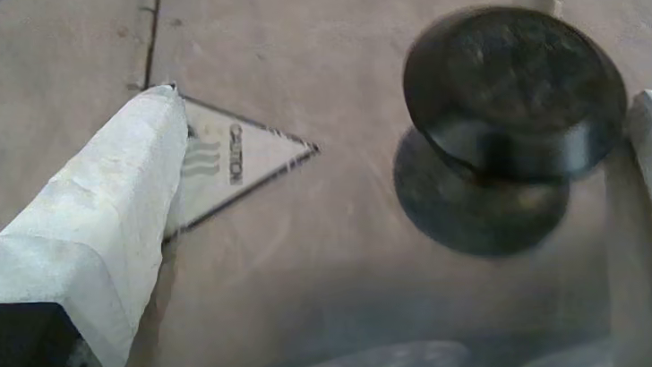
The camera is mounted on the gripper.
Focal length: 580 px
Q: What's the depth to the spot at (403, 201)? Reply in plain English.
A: The depth of the spot at (403, 201) is 13cm.
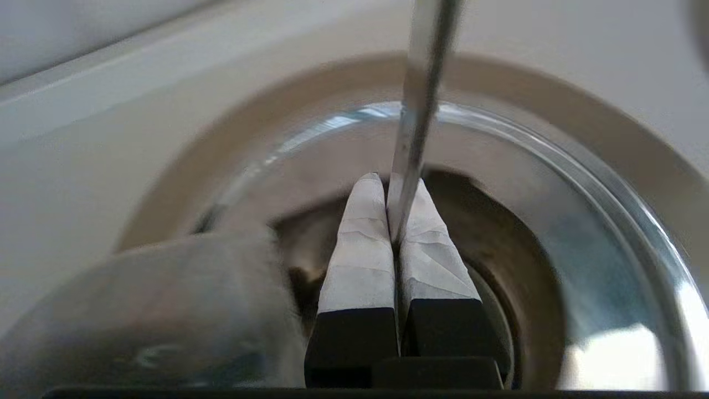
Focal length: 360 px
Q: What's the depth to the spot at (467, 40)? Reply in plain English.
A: The depth of the spot at (467, 40) is 24cm.
